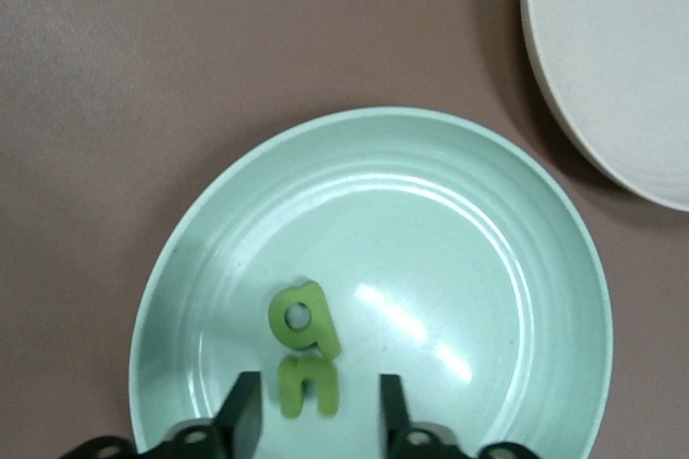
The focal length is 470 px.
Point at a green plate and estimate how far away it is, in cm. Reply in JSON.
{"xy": [452, 259], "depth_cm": 21.3}
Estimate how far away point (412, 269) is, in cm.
20.9
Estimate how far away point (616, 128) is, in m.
0.237
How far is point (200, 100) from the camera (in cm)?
18.9
